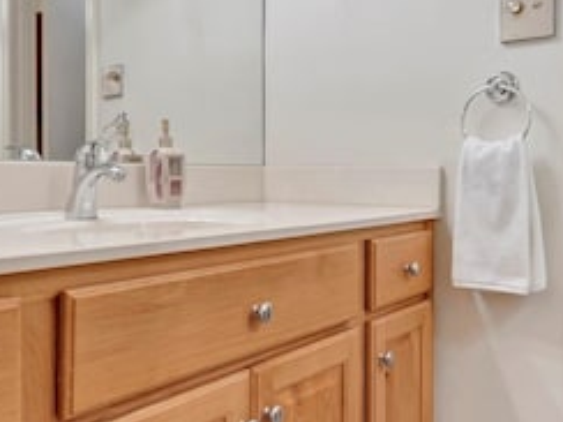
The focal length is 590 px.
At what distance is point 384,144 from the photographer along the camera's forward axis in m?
1.45

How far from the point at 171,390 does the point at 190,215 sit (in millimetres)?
572

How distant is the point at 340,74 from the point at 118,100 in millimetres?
561

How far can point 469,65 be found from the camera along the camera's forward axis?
132 centimetres

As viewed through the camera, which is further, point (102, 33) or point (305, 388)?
point (102, 33)

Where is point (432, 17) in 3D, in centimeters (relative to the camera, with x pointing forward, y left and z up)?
(136, -35, 46)

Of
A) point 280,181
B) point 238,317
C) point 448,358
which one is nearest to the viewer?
point 238,317

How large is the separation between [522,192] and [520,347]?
343 millimetres

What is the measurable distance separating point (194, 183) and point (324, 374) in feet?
2.18

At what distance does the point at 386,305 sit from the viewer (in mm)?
1210

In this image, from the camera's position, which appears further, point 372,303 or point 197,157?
point 197,157

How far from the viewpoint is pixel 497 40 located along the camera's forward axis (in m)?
1.28

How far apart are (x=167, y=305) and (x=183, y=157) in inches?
27.7

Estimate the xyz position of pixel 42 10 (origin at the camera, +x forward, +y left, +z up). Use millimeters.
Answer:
(1281, 525, 445)

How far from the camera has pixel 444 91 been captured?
53.4 inches

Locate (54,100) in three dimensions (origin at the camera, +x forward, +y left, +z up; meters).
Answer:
(1.30, 0.50, 0.25)

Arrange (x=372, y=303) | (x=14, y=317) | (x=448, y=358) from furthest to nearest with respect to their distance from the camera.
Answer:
1. (x=448, y=358)
2. (x=372, y=303)
3. (x=14, y=317)

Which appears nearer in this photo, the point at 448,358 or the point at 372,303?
the point at 372,303

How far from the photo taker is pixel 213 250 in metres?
0.82

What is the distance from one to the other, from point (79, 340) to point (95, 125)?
813mm

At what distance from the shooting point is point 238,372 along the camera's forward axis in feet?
2.86

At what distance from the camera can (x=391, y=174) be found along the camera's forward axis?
1425 millimetres

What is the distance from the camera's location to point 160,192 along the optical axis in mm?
1393
